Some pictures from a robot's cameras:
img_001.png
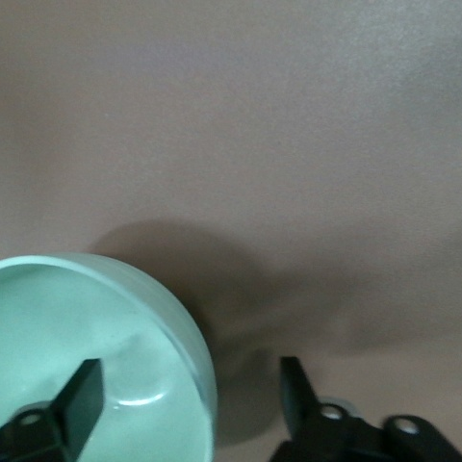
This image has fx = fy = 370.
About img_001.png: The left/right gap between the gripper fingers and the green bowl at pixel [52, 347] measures 72 mm left.
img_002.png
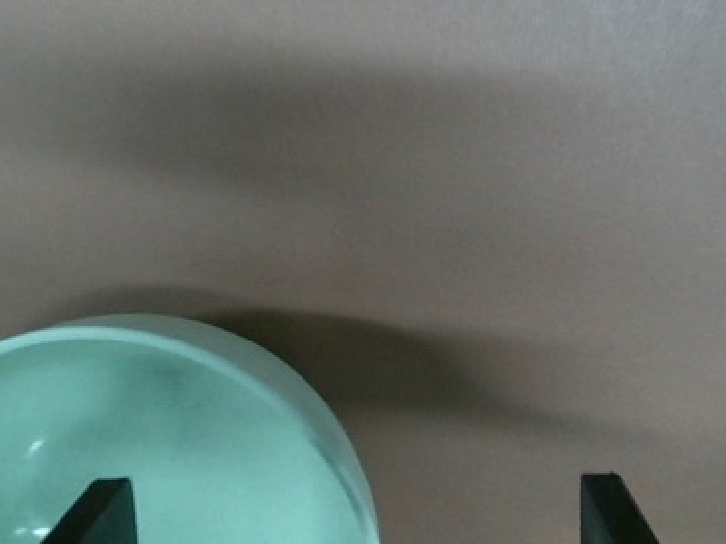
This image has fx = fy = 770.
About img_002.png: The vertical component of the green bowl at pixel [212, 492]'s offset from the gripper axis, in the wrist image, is 40 mm down.
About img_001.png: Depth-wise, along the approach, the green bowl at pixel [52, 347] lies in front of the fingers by 24 mm.
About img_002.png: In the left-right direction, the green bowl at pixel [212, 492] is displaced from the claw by 51 mm left.
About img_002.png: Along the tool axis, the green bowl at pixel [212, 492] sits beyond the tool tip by 75 mm.
